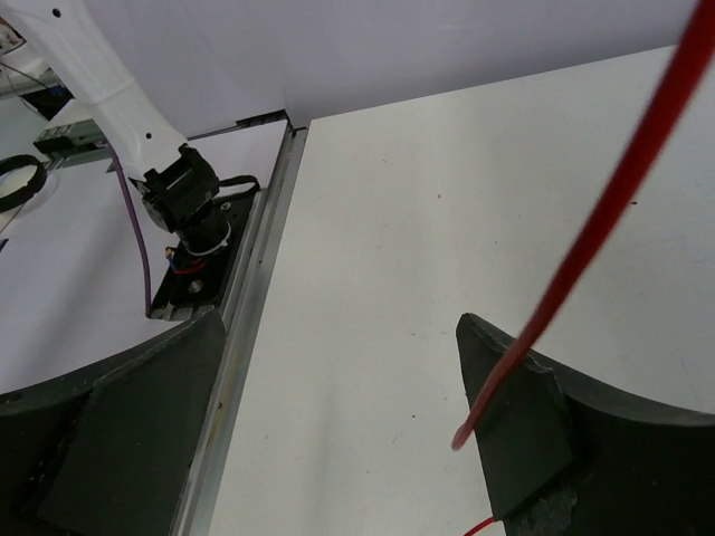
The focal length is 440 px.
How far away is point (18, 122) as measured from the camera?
1.245 metres

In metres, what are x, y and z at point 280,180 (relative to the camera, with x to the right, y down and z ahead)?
(-0.119, -0.146, 0.676)

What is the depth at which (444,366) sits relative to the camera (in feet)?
1.304

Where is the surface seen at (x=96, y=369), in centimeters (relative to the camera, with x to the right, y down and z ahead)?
(-5.6, 2.0, 9.4)

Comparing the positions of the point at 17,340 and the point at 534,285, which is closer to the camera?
the point at 534,285

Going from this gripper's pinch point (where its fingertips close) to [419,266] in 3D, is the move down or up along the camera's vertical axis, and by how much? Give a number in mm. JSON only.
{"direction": "up", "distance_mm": 26}

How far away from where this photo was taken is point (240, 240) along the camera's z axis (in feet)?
1.920

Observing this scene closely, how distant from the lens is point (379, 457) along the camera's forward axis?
361mm

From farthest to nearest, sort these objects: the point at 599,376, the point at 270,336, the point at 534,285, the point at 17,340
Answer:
the point at 17,340, the point at 270,336, the point at 534,285, the point at 599,376

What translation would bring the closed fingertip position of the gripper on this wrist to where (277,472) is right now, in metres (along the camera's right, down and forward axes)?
(-0.063, 0.154, 0.225)

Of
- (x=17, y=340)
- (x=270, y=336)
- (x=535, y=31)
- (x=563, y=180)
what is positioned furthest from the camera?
(x=535, y=31)

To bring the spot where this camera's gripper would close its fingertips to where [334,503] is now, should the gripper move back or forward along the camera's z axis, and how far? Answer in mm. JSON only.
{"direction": "forward", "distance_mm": 197}

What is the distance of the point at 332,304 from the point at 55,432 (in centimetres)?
41.3

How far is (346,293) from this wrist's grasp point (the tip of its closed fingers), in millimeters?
334

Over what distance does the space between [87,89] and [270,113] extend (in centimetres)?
41.1

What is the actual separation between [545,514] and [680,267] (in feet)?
1.348

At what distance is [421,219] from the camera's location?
526mm

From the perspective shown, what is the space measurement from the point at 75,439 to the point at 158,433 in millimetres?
31

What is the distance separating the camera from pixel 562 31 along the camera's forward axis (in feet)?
2.119

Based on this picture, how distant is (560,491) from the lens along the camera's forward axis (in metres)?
0.077

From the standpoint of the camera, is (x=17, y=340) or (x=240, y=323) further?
(x=17, y=340)

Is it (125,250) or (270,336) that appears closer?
(270,336)

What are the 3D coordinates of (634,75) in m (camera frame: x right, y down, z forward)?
(0.382, -0.276, 0.598)

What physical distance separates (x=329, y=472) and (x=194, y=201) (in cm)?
33.2

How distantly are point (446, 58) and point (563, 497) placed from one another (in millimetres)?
730

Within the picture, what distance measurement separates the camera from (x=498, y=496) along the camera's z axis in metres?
0.108

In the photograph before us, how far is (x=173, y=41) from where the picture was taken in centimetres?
69.5
